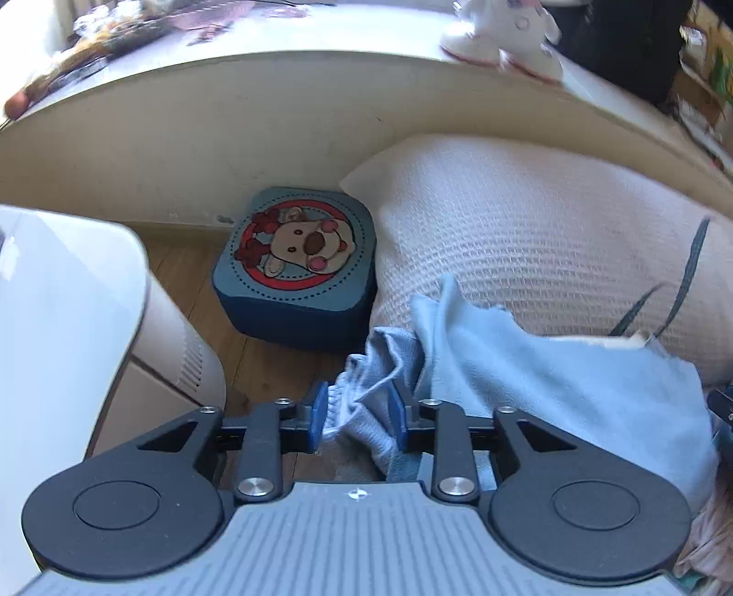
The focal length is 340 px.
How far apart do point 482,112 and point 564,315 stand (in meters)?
0.338

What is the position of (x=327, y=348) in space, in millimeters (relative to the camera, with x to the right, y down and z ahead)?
(-49, 74, 600)

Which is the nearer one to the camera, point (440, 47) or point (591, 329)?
point (591, 329)

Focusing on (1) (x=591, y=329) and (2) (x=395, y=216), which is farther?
(2) (x=395, y=216)

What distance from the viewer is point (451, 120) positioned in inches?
17.87

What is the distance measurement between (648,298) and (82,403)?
1.748 feet

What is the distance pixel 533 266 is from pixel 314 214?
0.411 meters

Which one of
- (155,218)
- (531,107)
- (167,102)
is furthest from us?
(155,218)

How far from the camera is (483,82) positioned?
385 millimetres

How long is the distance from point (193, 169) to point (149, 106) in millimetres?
176

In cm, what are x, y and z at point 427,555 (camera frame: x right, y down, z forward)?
(1.1, 3.9, 4.3)

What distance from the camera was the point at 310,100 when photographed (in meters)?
0.465

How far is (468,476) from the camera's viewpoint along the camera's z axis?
6.2cm

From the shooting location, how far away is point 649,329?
9.83 inches

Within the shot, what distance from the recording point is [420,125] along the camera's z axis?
18.66 inches

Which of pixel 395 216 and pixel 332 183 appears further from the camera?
pixel 332 183

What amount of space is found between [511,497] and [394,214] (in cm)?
39.4

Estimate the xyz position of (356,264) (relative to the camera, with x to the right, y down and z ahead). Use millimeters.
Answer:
(3, -66, 536)

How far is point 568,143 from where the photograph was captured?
41.9 cm

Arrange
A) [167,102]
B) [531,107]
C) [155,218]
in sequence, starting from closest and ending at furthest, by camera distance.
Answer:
[531,107], [167,102], [155,218]

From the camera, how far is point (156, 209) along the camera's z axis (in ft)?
2.427

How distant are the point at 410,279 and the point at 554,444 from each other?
0.878 ft

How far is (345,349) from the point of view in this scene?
0.585 m
